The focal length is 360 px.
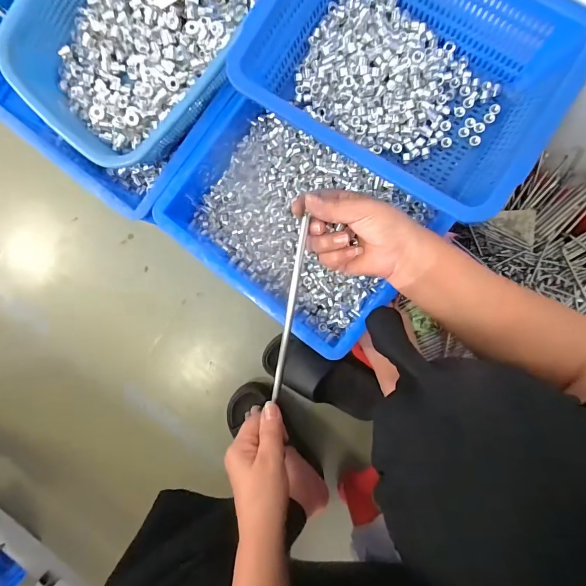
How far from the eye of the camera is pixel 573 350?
1.003ft

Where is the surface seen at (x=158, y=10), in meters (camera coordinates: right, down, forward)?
(-0.170, -0.357, 0.453)

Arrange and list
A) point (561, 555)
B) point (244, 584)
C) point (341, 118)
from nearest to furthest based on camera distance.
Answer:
point (561, 555) < point (244, 584) < point (341, 118)

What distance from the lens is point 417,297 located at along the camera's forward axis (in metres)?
0.361

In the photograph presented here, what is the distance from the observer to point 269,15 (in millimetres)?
369

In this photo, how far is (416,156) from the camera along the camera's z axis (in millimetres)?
433

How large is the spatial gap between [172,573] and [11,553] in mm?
494

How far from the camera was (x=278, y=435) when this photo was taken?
0.366 meters

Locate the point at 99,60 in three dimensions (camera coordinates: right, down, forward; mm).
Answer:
(-264, -317, 490)

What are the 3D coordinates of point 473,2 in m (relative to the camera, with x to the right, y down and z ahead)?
(0.191, -0.307, 0.380)

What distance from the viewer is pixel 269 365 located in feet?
2.299

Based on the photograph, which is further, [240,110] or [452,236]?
[452,236]

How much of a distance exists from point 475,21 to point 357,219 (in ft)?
0.891

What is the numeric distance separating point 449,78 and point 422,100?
46mm

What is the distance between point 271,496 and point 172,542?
19.6 cm

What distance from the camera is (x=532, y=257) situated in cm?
56.3

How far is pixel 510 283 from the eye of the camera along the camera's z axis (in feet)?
1.135

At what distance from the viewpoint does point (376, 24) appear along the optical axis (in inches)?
16.21

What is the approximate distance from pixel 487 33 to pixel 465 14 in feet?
0.107

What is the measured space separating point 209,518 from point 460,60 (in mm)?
653

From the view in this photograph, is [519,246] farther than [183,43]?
Yes

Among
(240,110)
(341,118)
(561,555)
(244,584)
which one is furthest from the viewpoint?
(240,110)

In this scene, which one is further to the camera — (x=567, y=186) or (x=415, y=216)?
(x=567, y=186)
